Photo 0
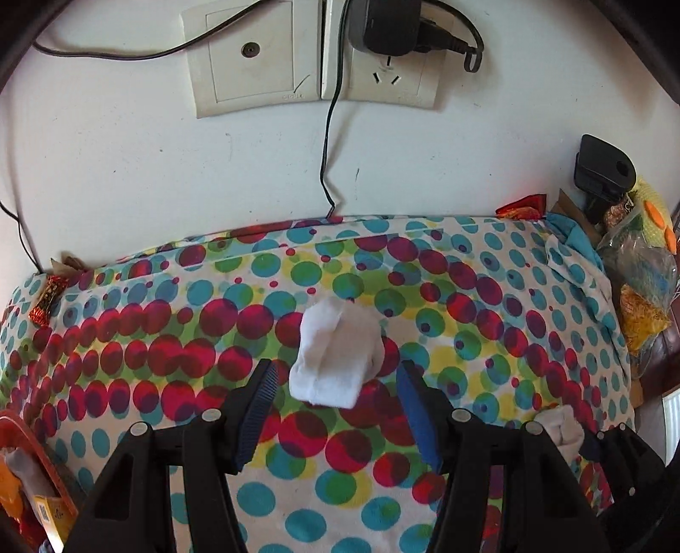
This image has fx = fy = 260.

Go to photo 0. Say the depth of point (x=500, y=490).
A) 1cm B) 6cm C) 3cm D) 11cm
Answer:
D)
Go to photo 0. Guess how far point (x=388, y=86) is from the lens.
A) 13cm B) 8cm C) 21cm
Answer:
A)
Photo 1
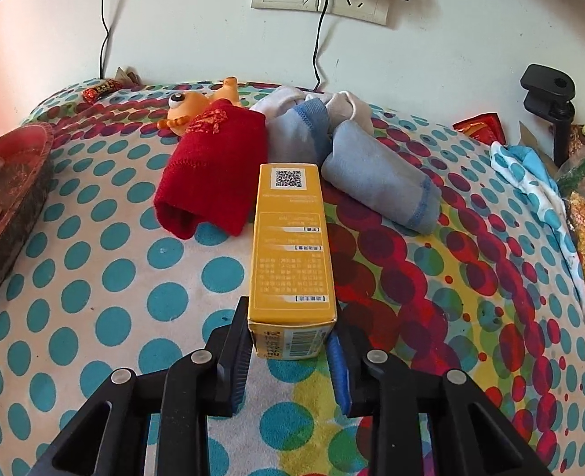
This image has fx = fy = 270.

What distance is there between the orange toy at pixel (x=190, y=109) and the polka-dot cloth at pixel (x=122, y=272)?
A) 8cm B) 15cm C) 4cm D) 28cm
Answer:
B)
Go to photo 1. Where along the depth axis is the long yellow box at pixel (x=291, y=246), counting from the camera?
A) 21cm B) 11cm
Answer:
B)
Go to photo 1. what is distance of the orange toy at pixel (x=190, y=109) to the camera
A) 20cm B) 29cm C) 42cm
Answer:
A)
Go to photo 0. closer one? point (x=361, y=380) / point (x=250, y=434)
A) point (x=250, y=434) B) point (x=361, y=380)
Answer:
A)
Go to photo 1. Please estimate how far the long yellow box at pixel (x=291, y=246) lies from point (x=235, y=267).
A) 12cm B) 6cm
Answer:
B)
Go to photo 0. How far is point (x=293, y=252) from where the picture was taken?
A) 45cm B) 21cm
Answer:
B)
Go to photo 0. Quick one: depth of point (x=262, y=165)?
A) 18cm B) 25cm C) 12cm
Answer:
A)
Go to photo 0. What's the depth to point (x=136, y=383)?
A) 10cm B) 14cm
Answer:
B)
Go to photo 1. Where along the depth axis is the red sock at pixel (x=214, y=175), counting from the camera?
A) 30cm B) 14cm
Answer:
B)
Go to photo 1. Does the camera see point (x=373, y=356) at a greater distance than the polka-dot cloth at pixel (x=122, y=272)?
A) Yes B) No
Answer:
B)
